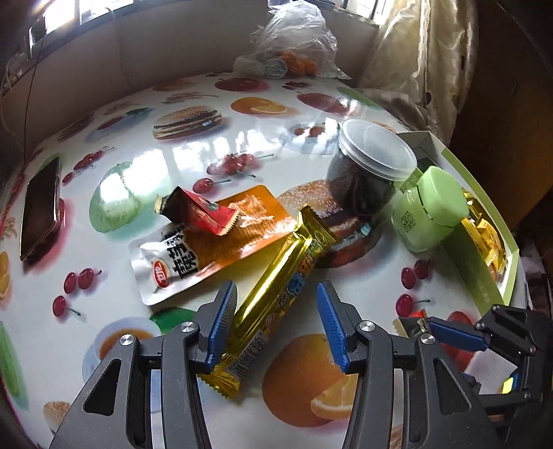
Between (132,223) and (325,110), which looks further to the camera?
(325,110)

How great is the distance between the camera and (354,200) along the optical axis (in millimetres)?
174

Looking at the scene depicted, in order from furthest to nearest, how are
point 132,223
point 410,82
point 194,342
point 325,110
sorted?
point 410,82 → point 325,110 → point 132,223 → point 194,342

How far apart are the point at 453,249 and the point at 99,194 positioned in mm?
368

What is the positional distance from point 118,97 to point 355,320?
0.544m

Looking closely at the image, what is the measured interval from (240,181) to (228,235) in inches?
2.43

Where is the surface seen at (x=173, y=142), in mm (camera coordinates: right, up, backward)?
(-115, 102, -207)

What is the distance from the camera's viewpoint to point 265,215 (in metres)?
0.161

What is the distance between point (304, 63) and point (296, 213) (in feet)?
1.257

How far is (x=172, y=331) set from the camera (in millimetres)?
72

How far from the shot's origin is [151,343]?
68mm

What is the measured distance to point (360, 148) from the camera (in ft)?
0.447

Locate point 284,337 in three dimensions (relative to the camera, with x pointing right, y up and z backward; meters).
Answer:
(0.006, -0.066, -0.121)

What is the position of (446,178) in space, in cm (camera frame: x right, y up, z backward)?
(14.3, 4.5, -13.1)

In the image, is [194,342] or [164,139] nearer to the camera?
[194,342]

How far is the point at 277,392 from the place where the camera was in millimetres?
102

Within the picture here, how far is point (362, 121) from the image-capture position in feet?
0.529

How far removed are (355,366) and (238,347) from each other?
61mm

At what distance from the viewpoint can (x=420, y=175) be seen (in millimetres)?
176

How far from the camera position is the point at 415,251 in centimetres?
16.3

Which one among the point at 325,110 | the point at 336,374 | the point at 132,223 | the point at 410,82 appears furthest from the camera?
the point at 410,82

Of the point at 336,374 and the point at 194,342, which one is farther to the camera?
the point at 336,374

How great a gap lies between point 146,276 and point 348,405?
162mm
